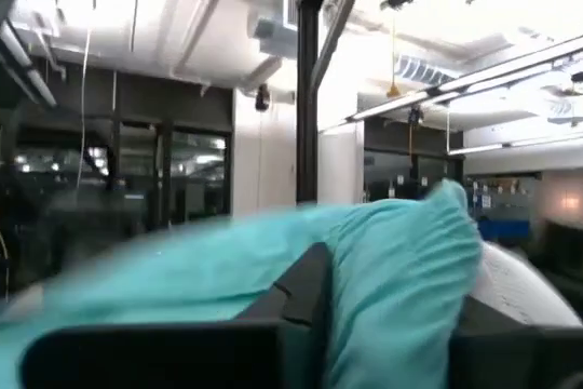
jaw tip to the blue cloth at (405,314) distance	4.4 centimeters
